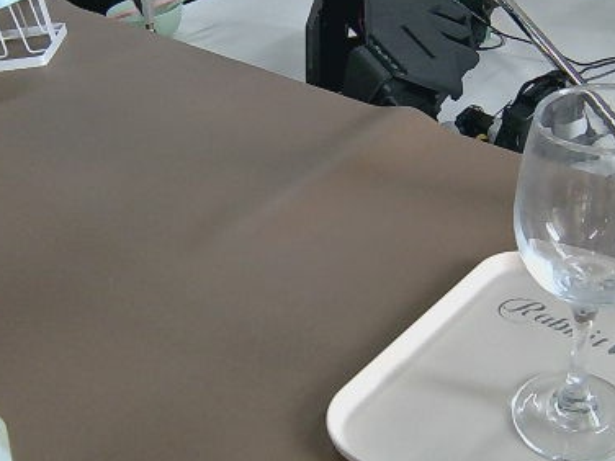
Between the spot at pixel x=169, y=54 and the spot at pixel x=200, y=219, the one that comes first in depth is the spot at pixel x=200, y=219.
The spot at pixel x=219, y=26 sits 1373 mm from the camera.
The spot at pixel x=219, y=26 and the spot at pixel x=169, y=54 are 391 mm apart.
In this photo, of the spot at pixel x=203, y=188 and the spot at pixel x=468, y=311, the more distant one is the spot at pixel x=203, y=188.
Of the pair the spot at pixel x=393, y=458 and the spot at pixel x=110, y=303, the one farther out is the spot at pixel x=110, y=303.
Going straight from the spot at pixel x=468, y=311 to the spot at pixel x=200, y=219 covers 260 mm.
